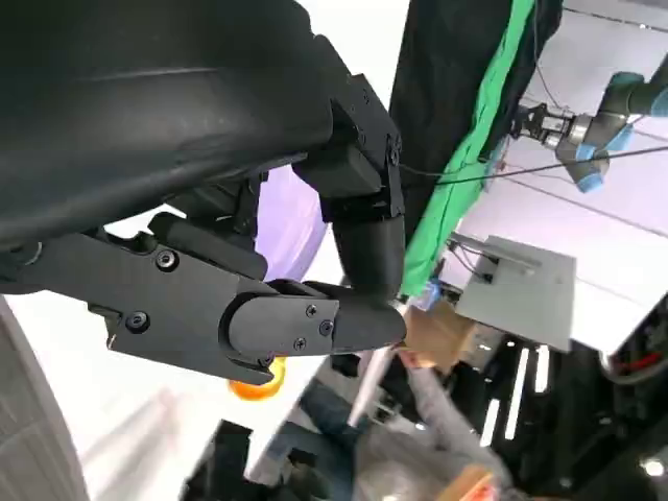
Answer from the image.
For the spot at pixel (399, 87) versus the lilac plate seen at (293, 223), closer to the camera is the lilac plate seen at (293, 223).
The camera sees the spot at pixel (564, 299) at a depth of one hundred thirty-eight centimetres.
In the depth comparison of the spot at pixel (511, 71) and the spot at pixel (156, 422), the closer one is the spot at pixel (156, 422).
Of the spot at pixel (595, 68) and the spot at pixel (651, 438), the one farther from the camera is the spot at pixel (651, 438).
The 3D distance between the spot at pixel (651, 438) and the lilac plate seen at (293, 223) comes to four hundred thirty-eight centimetres.
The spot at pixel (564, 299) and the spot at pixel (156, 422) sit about one hundred thirty-nine centimetres from each other.
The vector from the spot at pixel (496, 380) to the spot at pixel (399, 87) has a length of five hundred sixty-two centimetres.
